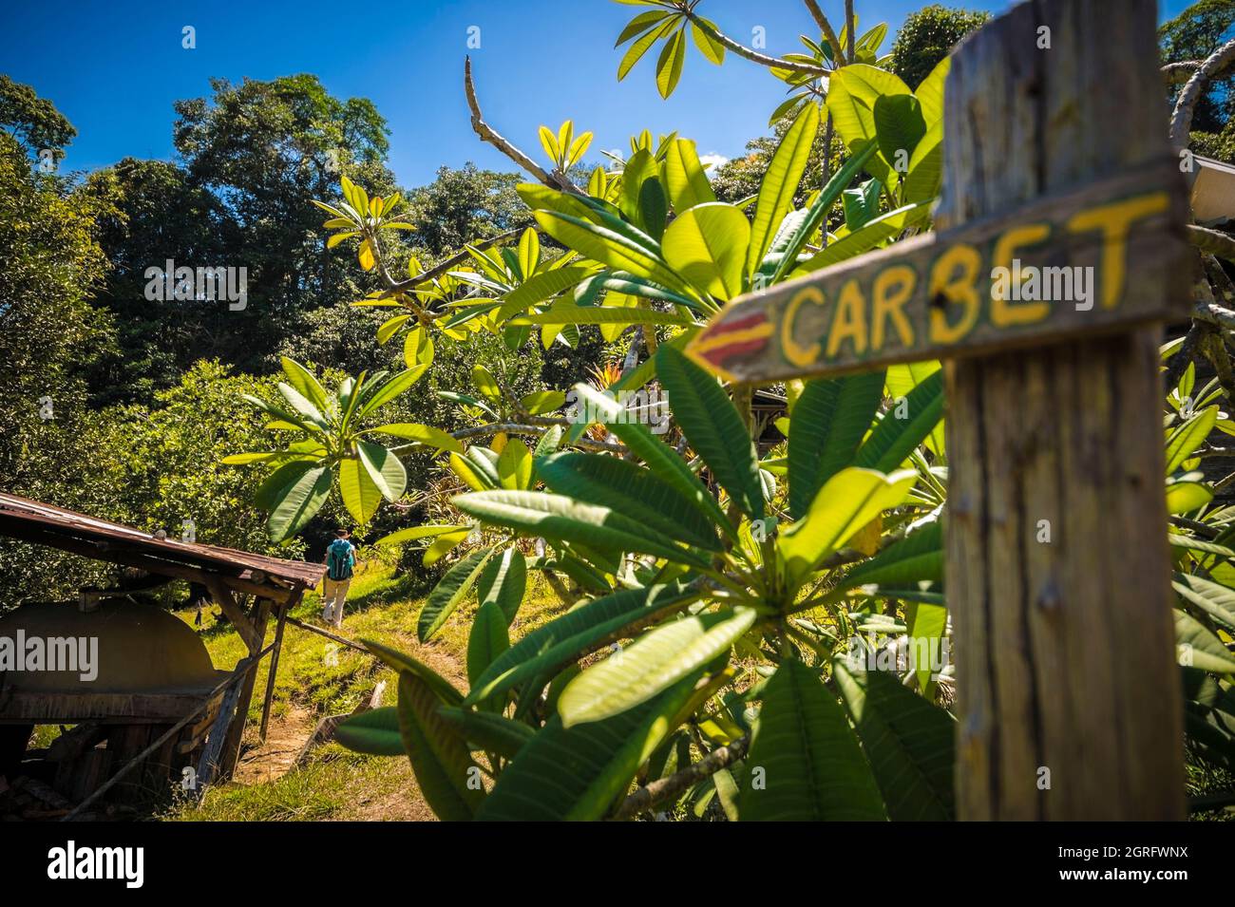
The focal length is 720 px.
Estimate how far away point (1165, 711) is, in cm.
62.9
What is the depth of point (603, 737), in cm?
77.0
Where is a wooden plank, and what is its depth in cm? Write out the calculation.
Location: (968, 281)
Endpoints: (691, 355), (1184, 234)
Span in pixels = sqrt((1184 - 691)**2 + (355 - 234)**2) = 508 px
Real span ~ 45.0 cm
Distance = focal length * real span / span in pixels = 720 * 45.0 / 508 = 63.8 cm
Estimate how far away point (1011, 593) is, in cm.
65.8
